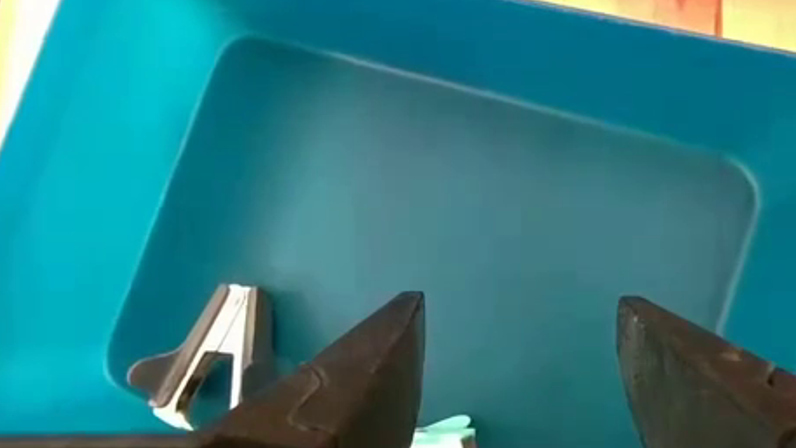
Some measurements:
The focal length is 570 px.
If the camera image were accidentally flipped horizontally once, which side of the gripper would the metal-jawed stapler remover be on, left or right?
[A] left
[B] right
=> B
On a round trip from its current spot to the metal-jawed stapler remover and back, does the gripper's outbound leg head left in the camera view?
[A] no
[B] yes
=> B
